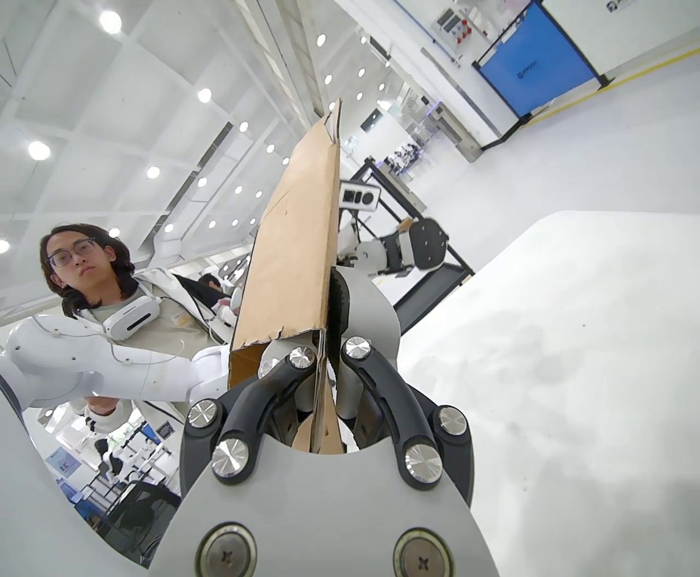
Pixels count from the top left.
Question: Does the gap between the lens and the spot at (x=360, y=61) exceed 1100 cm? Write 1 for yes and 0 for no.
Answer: 0

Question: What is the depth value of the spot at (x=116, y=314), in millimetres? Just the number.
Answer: 702

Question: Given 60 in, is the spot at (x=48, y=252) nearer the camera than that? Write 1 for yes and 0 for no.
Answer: 1

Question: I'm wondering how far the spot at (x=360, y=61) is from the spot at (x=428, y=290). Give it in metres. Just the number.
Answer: 5.519

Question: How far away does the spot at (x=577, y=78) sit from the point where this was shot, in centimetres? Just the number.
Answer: 243.0

